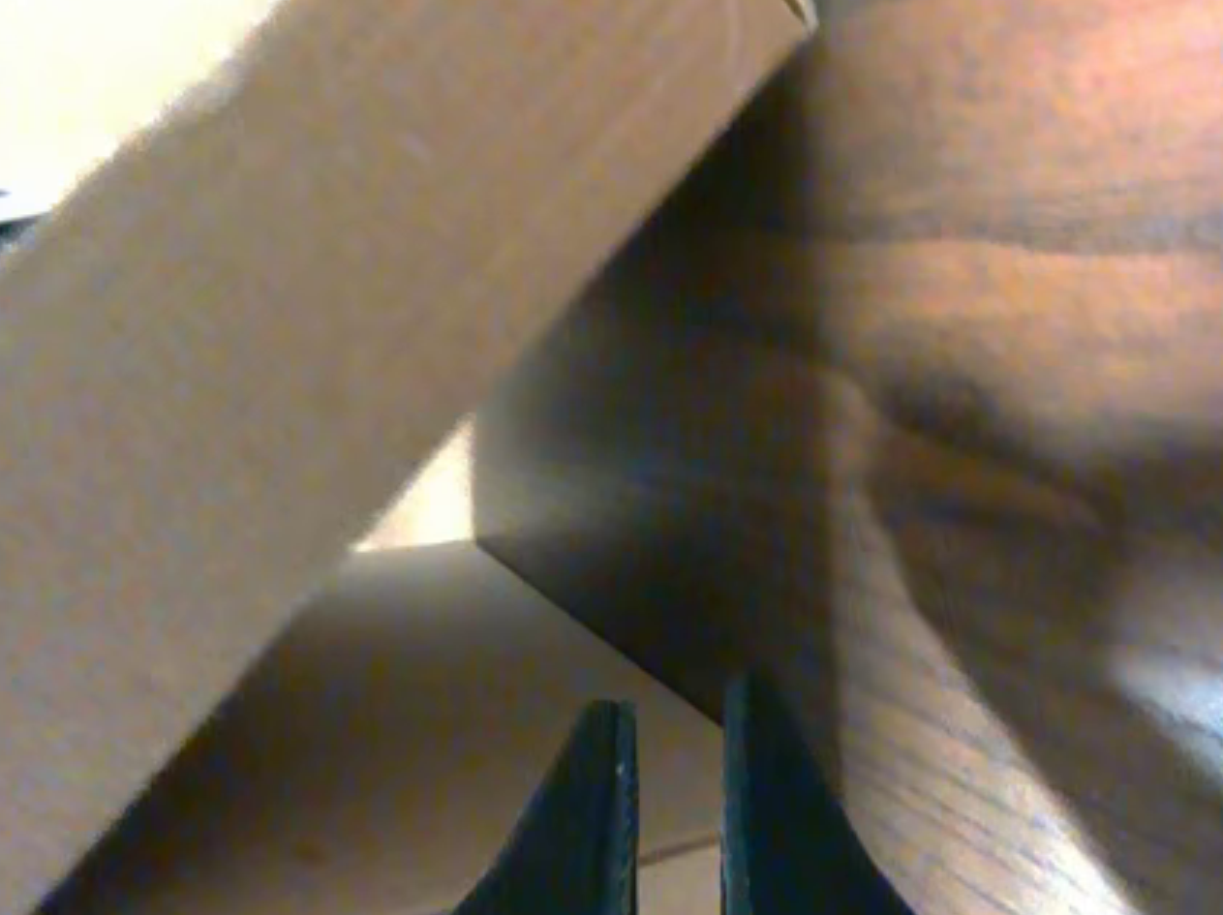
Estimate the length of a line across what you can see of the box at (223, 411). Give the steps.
True size: about 3.6 cm
Opposite edges: (29, 240), (358, 530)
Apparent size = sqrt((358 - 29)^2 + (530 - 240)^2) = 439 px
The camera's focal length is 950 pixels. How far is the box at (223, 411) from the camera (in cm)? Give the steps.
Depth = focal length * true size / apparent size = 950 * 3.6 / 439 = 7.8 cm
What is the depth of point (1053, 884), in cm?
8.8
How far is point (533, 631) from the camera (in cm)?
20.1
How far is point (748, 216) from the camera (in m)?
0.129
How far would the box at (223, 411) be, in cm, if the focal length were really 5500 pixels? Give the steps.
Depth = focal length * true size / apparent size = 5500 * 3.6 / 439 = 45.1 cm
